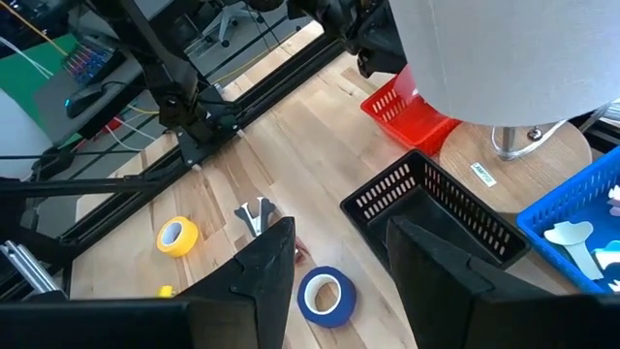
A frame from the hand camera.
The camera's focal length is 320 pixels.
If the black slotted plastic basket at pixel column 414, row 192 must leave the photo by the nearest side, which way does it travel, right or left?

right

Stitching this image onto the right end of a panorama, would the black slotted plastic basket at pixel column 414, row 192 sit nearer the stitch line than the far edge?

no

